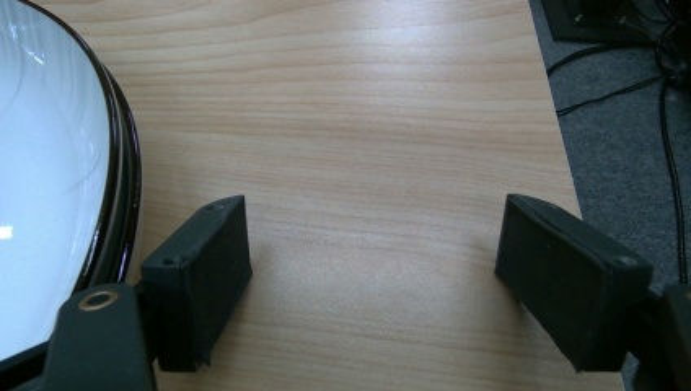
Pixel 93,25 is 0.0 centimetres above the table.
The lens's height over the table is 10.1 centimetres.
